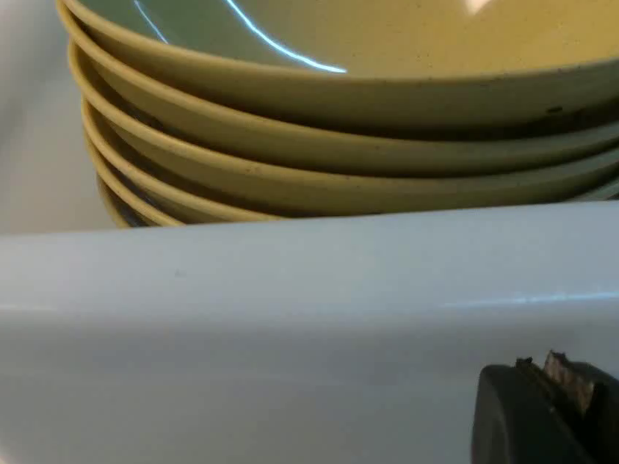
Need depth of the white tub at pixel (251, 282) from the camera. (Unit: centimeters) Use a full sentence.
Seen from the camera, the white tub at pixel (251, 282) lies at a depth of 10.2 centimeters.
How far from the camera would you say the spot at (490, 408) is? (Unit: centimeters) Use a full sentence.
From the viewpoint of this photo, the spot at (490, 408) is 10.8 centimeters away.
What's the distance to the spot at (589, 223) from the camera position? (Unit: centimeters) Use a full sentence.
The distance from the camera to the spot at (589, 223) is 11.0 centimeters.
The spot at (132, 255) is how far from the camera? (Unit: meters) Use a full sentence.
The spot at (132, 255) lies at roughly 0.108 meters from the camera.
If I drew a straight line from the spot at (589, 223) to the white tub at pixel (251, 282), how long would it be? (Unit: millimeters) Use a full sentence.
The spot at (589, 223) and the white tub at pixel (251, 282) are 56 millimeters apart.
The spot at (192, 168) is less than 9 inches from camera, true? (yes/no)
Yes.
